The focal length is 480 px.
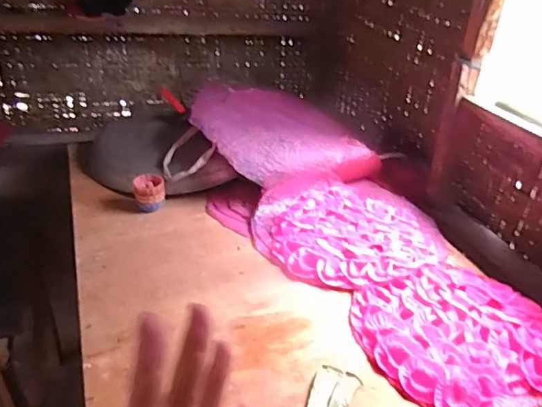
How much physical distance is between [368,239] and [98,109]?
3.513ft

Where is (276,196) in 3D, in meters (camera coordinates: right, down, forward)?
(0.011, -0.015, 1.067)

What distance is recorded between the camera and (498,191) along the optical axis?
1079 mm

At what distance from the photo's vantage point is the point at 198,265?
904 millimetres

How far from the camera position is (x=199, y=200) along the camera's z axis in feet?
3.550

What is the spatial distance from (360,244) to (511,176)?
378 millimetres

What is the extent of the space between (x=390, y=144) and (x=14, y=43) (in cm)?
117.3

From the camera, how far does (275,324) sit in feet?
2.550

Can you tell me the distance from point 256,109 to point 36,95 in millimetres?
822

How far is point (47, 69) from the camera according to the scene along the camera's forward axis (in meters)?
1.514

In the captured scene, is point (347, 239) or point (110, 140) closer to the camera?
point (347, 239)

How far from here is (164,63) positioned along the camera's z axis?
1.587 m

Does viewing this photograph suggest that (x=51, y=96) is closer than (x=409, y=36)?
No

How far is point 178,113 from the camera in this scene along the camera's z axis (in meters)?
1.188

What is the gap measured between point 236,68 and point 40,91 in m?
0.638

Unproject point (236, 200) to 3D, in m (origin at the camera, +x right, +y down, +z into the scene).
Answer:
(-0.079, -0.008, 1.089)

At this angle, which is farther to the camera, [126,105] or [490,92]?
[126,105]

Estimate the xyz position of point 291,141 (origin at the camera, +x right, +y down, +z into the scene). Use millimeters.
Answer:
(48, -141, 1101)

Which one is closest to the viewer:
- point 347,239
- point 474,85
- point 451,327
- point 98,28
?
point 451,327

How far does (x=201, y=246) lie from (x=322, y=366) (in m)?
0.359

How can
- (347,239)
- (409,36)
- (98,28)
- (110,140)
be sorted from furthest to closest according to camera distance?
(98,28)
(409,36)
(110,140)
(347,239)

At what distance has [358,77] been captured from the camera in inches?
62.90

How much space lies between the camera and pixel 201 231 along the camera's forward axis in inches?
39.06
